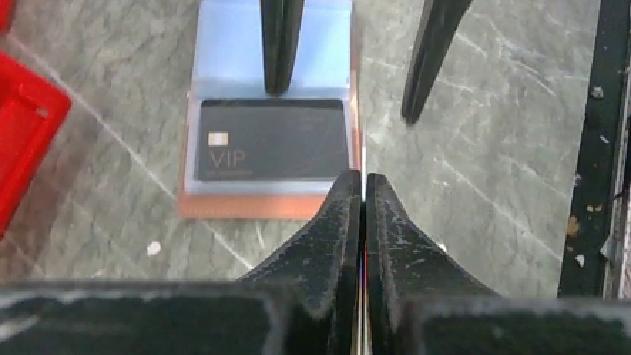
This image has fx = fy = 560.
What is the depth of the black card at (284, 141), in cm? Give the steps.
True size: about 8.6 cm
Endpoints: (198, 141), (346, 141)
Size in the image = 346 - 198 = 148 px
Distance = focal length * true size / size in the image = 560 * 8.6 / 148 = 32.5 cm
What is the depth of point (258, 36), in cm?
35.0
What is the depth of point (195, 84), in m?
0.340
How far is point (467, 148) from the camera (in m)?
0.361
